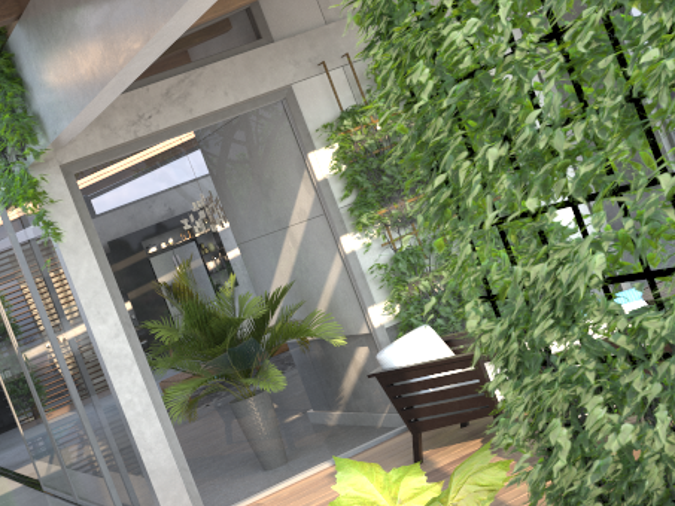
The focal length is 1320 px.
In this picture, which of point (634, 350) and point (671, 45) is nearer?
point (671, 45)

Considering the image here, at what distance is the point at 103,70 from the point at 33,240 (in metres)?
3.78

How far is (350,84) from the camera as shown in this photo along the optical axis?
9796 mm

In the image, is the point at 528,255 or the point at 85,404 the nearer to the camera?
the point at 528,255

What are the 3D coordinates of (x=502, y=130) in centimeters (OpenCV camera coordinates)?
(45, -33, 364)

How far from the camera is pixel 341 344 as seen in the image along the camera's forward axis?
31.4 ft

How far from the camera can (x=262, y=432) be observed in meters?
9.27

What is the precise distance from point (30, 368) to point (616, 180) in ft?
30.0

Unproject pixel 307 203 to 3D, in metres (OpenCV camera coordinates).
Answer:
(-0.22, -0.36, 9.58)

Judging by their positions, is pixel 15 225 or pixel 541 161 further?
pixel 15 225

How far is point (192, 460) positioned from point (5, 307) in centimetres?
346

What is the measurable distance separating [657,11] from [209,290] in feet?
21.4

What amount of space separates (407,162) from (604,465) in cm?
112

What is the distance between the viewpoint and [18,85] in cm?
789

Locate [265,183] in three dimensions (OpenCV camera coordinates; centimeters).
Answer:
(-52, -50, 948)

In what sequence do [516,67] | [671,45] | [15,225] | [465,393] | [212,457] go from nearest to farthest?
[671,45]
[516,67]
[465,393]
[212,457]
[15,225]

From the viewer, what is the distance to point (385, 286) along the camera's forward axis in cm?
972

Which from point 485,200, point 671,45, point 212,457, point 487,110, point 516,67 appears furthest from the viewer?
point 212,457

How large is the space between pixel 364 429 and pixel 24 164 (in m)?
3.16

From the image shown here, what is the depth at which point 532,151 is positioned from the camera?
3375 mm

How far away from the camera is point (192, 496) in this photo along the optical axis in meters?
8.99

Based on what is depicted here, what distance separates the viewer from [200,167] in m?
9.30

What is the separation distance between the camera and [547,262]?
3.62 meters
